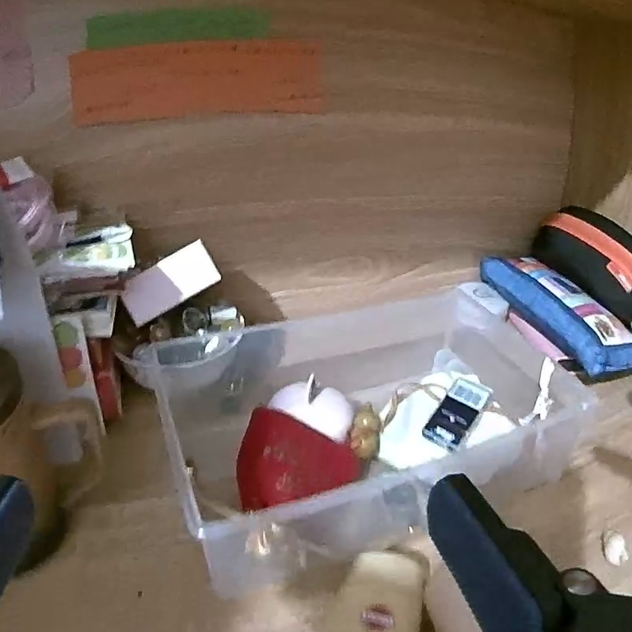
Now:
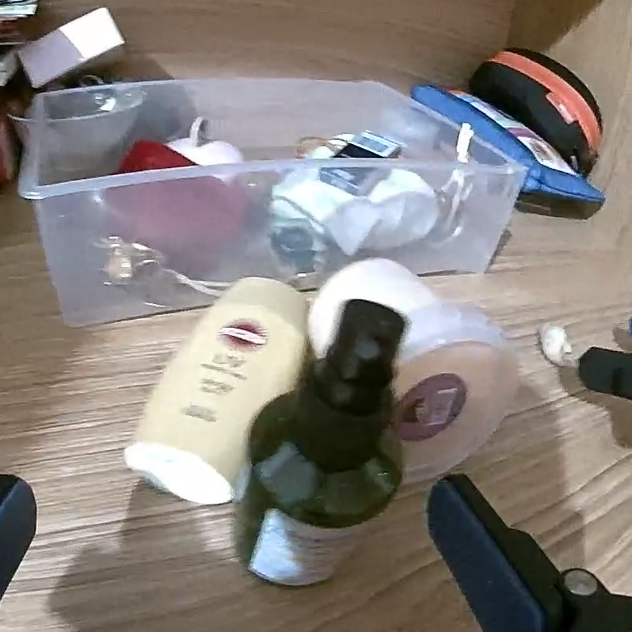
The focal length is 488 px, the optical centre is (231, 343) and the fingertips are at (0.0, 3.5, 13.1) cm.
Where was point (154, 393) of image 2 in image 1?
out of view
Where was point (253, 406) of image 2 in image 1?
out of view
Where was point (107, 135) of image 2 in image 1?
[212, 373]
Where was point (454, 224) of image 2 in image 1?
[536, 453]
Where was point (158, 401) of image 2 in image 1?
out of view
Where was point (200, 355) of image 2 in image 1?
out of view
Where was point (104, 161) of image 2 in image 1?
[212, 396]
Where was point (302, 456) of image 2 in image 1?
out of view
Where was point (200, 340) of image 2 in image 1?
[343, 623]
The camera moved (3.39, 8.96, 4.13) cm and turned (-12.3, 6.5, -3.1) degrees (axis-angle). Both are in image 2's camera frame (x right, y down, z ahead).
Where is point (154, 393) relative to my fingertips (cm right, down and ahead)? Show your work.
Same point in image 1: out of view, so can't triangulate
Depth by eye: about 16.4 cm
Right of the camera = (x - centre x) * depth / focal length = (154 - 231) * 16.4 / 488 = -2.6 cm
Down from the camera = (y - centre y) * depth / focal length = (393 - 343) * 16.4 / 488 = 1.7 cm
From the fingertips = (right, down, depth) - fingertips = (-2.6, 1.7, 16.4) - (0.0, 3.5, 13.1) = (-2.6, -1.8, 3.3) cm
If I closed now, would that point be between the fingertips? no
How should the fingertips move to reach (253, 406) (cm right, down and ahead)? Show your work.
Same point in image 1: out of view, so can't triangulate
Depth by eye: about 16.1 cm
Right of the camera = (x - centre x) * depth / focal length = (253 - 231) * 16.1 / 488 = 0.7 cm
Down from the camera = (y - centre y) * depth / focal length = (406 - 343) * 16.1 / 488 = 2.1 cm
From the fingertips = (right, down, depth) - fingertips = (0.7, 2.1, 16.1) - (0.0, 3.5, 13.1) = (0.7, -1.4, 3.0) cm
If I closed now, would that point be between the fingertips? no
